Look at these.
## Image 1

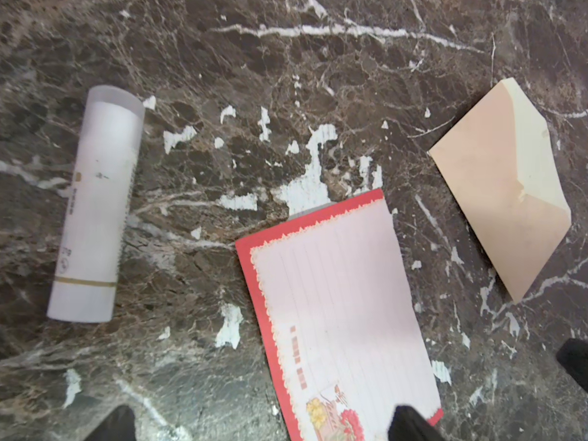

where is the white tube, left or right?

Left.

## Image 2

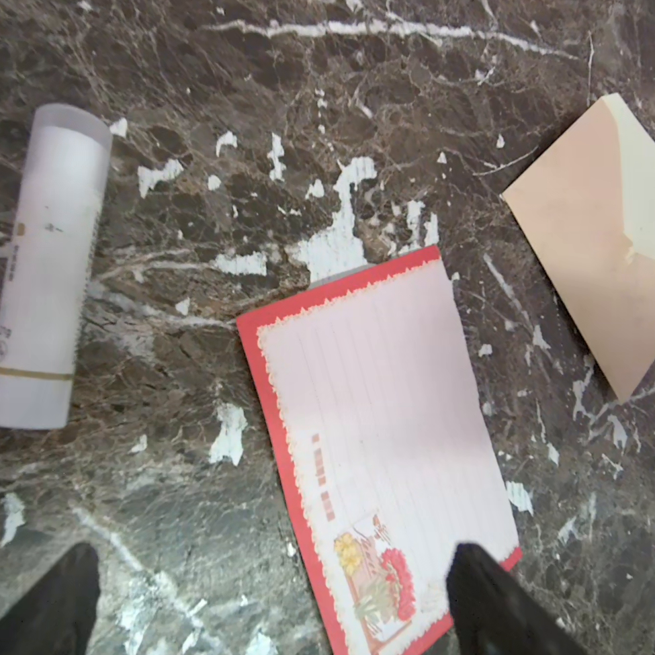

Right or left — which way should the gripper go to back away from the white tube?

Right.

